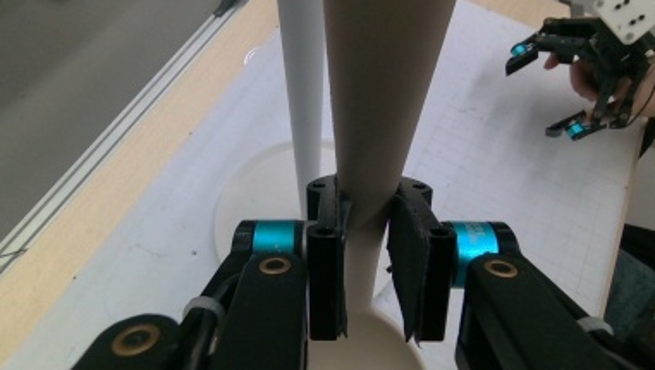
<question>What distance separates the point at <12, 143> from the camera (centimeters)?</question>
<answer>Around 118.7 centimeters.</answer>
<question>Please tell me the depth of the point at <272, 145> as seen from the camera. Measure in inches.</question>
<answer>Around 17.4 inches.</answer>
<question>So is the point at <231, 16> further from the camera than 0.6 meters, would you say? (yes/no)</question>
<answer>Yes.</answer>
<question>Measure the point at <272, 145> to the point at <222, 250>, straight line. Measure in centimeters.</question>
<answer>Around 13.4 centimeters.</answer>
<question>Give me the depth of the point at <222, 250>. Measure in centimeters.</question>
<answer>Around 39.1 centimeters.</answer>
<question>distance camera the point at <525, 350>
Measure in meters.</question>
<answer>Around 0.050 meters.</answer>
